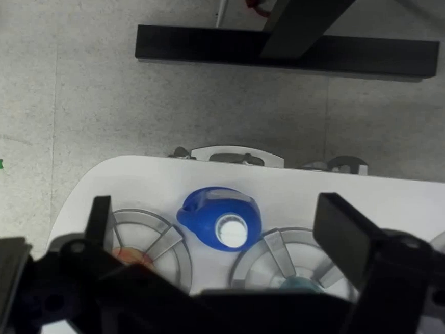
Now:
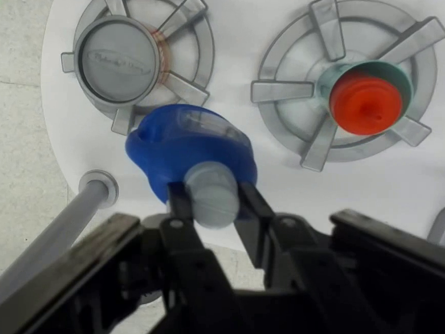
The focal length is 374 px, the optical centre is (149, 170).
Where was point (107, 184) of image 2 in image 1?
out of view
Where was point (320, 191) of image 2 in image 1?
out of view
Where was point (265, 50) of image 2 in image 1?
[234, 263]
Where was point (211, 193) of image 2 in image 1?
moved
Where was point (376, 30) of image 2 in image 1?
[318, 249]
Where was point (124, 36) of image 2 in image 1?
hidden
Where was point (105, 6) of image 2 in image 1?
hidden
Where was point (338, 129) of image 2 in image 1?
hidden
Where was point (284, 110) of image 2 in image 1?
hidden
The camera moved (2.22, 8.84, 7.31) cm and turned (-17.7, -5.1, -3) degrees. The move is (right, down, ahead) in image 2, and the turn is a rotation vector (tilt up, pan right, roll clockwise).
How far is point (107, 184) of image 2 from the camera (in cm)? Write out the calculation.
Match in image 1: out of view, so can't triangulate
Depth by eye ≈ 40.6 cm
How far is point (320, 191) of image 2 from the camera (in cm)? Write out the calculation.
Match in image 1: out of view, so can't triangulate
Depth by eye ≈ 36.9 cm
